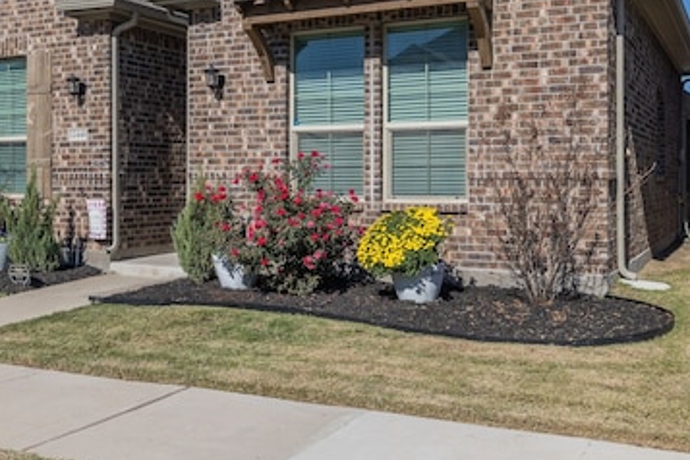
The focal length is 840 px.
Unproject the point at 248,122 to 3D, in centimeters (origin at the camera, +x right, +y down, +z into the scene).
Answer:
(-117, -130, 1002)

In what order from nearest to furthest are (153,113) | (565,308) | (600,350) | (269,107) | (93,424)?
(93,424)
(600,350)
(565,308)
(269,107)
(153,113)

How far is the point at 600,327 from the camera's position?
7.24 m

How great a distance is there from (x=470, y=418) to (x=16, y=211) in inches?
311

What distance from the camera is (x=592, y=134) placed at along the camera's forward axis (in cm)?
855

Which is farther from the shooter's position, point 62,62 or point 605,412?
point 62,62

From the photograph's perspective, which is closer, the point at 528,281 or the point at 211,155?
the point at 528,281

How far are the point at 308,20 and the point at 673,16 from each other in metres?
5.02

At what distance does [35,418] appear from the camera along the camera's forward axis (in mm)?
4943

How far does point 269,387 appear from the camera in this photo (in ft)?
18.5

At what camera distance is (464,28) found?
29.6ft

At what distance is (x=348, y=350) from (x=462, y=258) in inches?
109

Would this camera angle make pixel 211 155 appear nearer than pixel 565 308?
No

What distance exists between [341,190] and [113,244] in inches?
135

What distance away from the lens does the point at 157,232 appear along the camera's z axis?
1192 centimetres

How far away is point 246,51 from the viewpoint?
10.0 m

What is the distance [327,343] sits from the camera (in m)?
6.93

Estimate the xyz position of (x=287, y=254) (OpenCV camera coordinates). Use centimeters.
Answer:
(-61, 25, 870)

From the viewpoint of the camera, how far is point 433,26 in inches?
361

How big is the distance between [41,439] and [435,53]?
6209 mm

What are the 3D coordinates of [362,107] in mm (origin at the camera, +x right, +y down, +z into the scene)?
(192, -1398, 9547)

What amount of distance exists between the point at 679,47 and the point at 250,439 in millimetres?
11401

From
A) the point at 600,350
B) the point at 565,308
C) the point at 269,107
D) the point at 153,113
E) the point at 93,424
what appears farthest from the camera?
the point at 153,113
